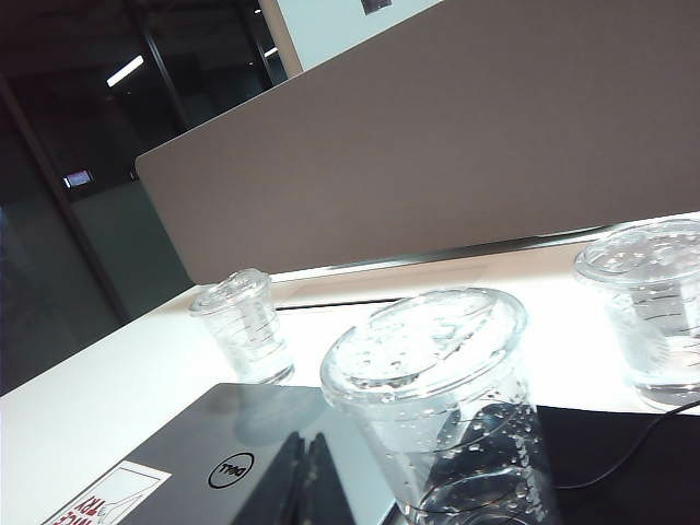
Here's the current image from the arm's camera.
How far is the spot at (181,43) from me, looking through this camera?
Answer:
3.82 metres
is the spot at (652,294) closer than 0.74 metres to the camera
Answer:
yes
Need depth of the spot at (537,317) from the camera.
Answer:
0.52 metres
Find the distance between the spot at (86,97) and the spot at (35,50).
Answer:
0.38 metres
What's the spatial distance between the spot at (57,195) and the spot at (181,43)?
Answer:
1.52 metres
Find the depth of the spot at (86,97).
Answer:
3.33 metres
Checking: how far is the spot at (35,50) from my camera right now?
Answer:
3.11 metres
